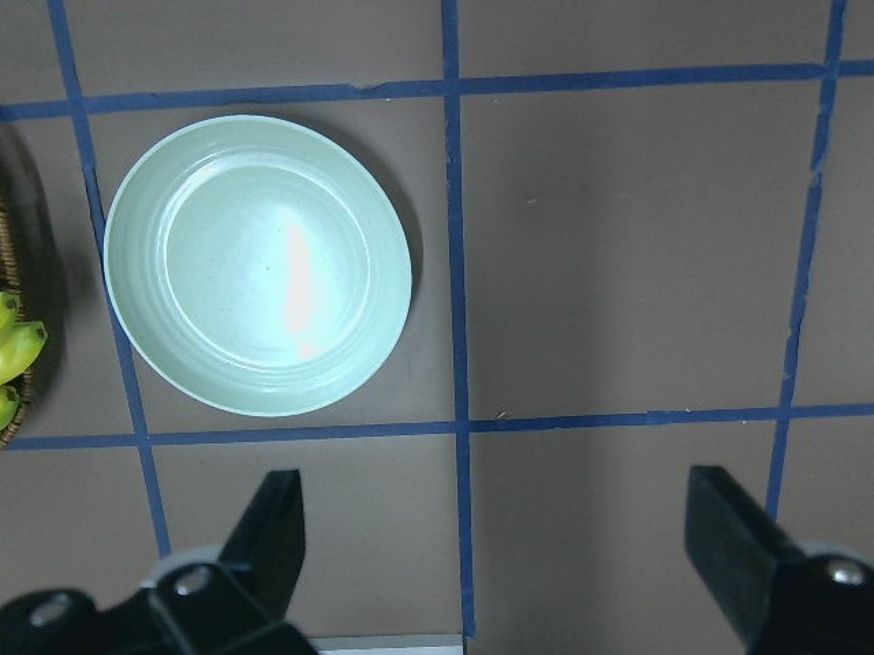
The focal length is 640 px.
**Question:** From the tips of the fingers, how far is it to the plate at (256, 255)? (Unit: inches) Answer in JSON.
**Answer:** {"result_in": 12.5}

